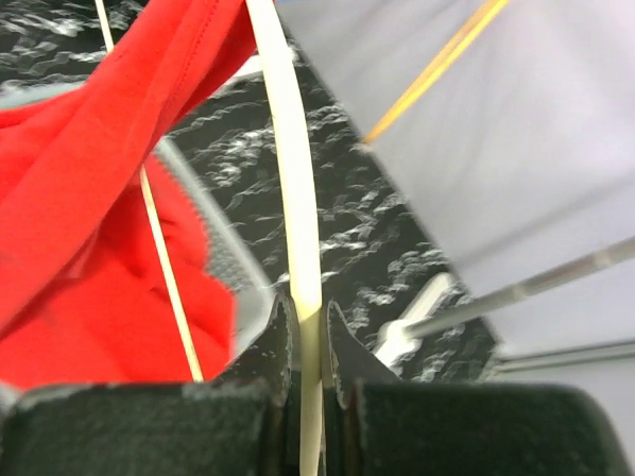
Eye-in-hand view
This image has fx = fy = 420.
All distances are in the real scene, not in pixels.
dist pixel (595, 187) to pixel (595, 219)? About 2.1 inches.
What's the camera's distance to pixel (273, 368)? About 3.2 inches.
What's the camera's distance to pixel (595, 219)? About 25.6 inches.
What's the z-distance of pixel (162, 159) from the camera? About 19.3 inches.
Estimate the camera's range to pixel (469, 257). About 32.8 inches.
